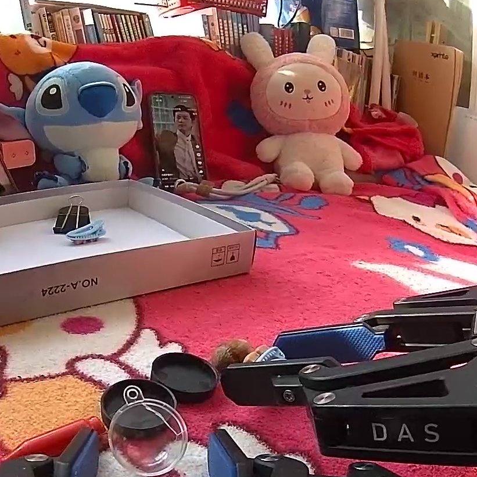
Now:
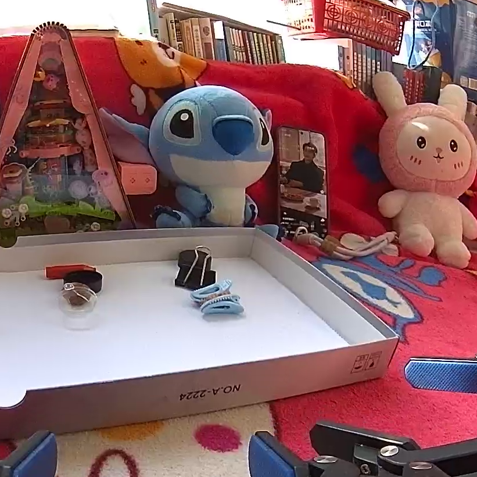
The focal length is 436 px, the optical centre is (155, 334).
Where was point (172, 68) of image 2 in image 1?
[44, 55]
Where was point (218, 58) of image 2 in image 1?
[89, 41]
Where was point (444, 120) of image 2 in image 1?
[310, 64]
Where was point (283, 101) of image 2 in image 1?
[152, 71]
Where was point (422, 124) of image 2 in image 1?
[288, 71]
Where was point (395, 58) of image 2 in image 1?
[262, 20]
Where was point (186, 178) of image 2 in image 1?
[60, 145]
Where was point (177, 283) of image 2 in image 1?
[55, 230]
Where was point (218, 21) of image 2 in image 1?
[87, 9]
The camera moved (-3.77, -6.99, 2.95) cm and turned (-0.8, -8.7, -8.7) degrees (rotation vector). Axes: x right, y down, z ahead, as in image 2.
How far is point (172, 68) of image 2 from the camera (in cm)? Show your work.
In image 1: (44, 55)
Lens distortion: too large to triangulate
Estimated depth ≈ 46.6 cm
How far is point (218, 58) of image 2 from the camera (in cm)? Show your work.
In image 1: (89, 41)
Lens distortion: too large to triangulate
Estimated depth ≈ 53.4 cm
